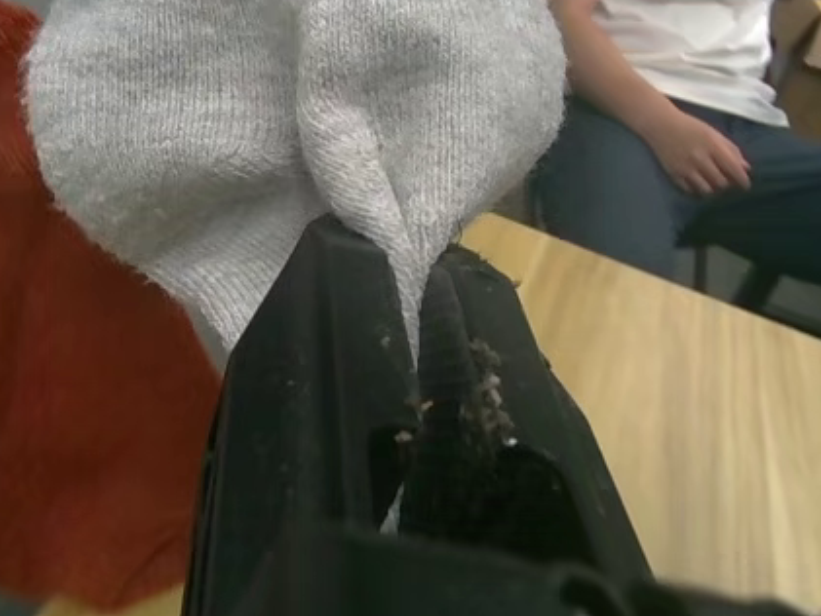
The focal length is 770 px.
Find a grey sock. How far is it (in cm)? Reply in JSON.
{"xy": [299, 51], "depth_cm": 9.4}
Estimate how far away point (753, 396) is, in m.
0.40
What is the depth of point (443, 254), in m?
0.09
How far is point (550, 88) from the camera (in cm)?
10.1
